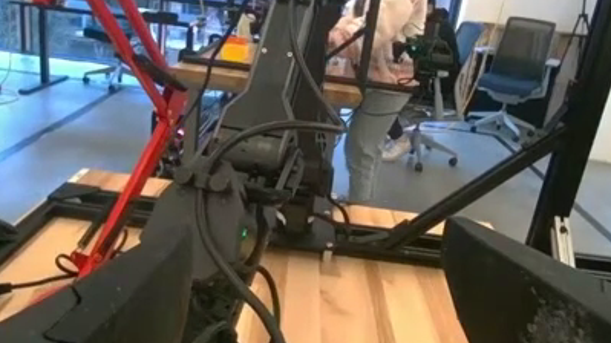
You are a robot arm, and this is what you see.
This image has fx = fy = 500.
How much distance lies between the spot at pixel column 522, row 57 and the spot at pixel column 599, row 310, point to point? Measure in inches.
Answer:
approx 203.5 in
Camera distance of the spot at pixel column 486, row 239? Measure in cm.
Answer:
That's 9.3 cm.
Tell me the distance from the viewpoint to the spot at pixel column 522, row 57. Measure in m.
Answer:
4.708 m from the camera.
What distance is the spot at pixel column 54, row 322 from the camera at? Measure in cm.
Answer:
Somewhere near 6.2 cm.
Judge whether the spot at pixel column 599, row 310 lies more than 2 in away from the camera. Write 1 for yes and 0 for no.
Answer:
1
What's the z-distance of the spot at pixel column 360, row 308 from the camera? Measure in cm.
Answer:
65.4 cm or so.
